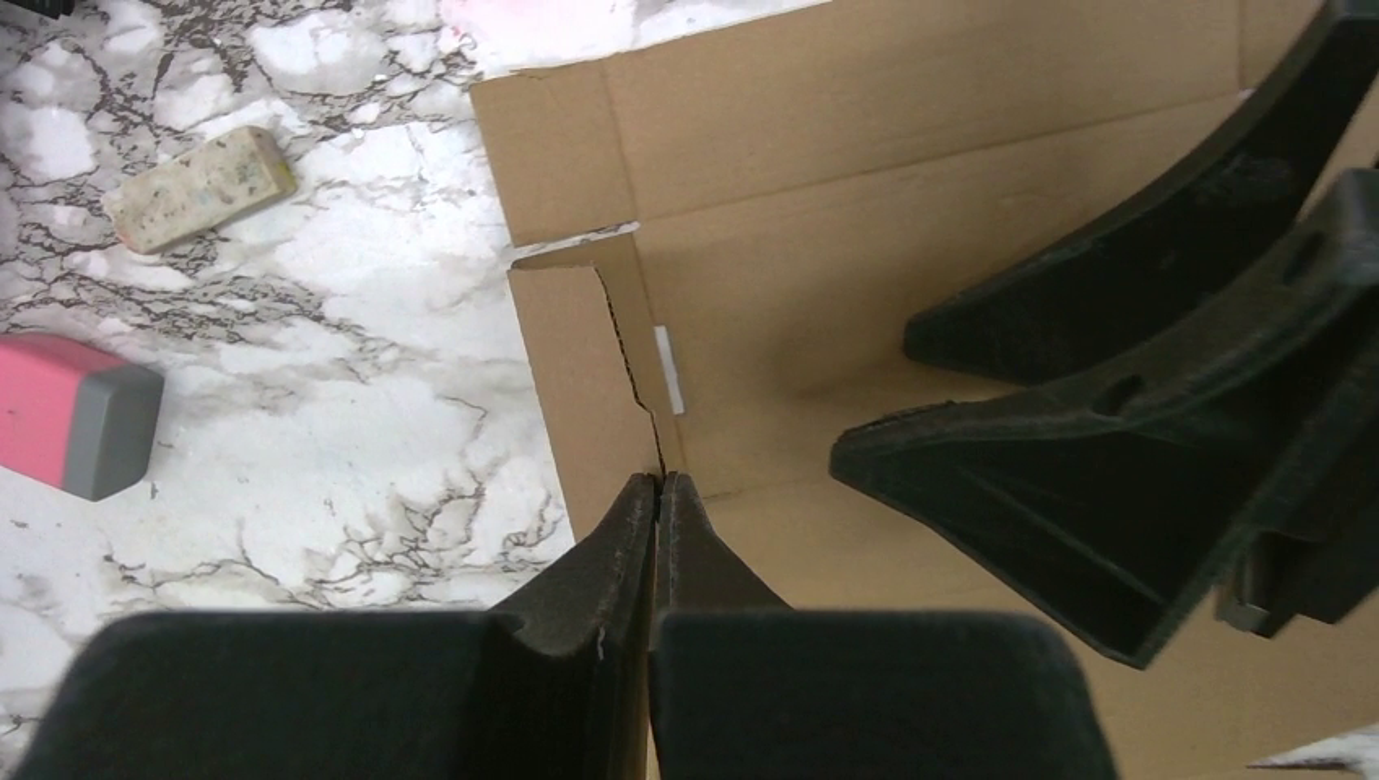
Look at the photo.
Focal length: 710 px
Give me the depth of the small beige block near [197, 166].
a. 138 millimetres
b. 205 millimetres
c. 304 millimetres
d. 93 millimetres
b. 205 millimetres
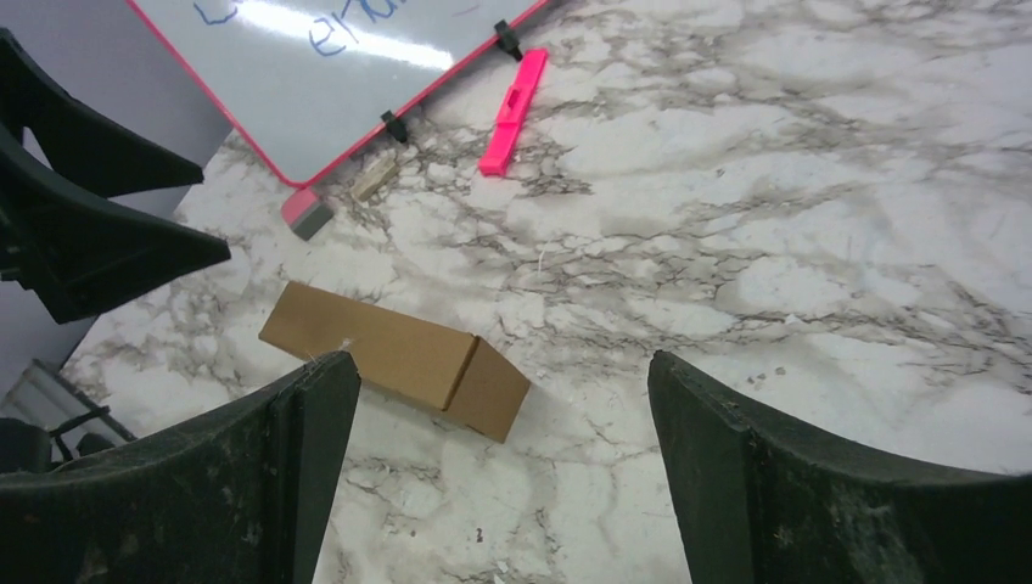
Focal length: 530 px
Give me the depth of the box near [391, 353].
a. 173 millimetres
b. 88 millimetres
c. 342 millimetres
c. 342 millimetres
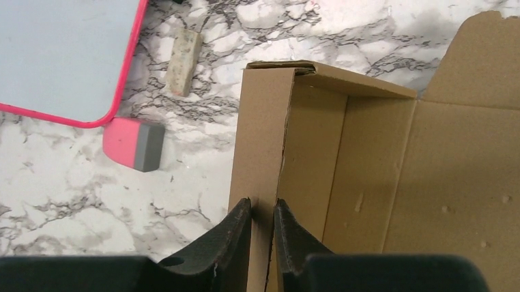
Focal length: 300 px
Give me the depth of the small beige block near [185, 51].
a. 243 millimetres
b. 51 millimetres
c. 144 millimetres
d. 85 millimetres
a. 243 millimetres
